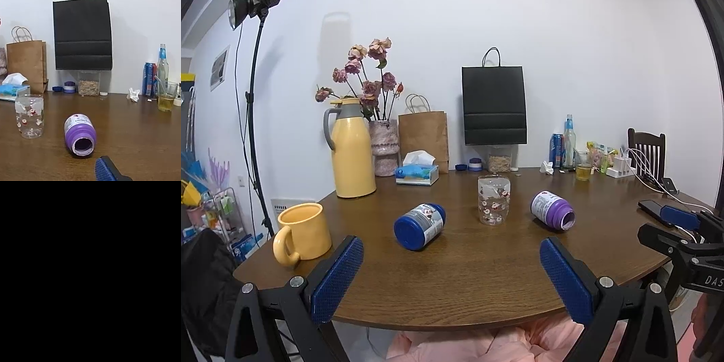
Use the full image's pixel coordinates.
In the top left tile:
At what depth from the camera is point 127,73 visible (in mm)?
920

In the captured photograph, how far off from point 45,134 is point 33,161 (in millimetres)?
120

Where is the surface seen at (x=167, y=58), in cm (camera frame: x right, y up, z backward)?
(42.0, 16.8, -89.6)

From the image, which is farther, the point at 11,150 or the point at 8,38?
the point at 8,38

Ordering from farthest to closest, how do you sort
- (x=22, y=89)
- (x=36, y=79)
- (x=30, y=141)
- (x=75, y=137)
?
(x=36, y=79) → (x=22, y=89) → (x=30, y=141) → (x=75, y=137)

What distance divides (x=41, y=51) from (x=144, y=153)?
68.6 centimetres

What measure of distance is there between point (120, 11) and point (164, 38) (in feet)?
0.851

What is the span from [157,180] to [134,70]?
2.265 ft

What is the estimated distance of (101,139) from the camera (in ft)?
1.382

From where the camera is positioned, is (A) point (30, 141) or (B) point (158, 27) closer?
(A) point (30, 141)

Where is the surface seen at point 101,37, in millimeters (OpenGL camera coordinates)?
(53, 222, -753)

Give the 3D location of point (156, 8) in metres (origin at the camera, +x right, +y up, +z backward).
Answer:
(0.369, 0.422, -0.843)

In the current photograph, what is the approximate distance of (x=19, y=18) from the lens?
0.865 meters

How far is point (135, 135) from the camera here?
45.1cm

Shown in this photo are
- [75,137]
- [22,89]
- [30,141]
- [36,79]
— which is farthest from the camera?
[36,79]

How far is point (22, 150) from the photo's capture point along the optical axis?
342mm

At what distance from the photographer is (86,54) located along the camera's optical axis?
0.773 metres

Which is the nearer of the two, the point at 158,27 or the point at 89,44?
the point at 89,44

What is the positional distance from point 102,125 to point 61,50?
42.0 centimetres

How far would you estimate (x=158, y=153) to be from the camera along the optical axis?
36.8 centimetres

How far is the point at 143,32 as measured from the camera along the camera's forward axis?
0.874 m

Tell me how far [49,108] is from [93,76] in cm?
28.8

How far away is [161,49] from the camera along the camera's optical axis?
33.56 inches
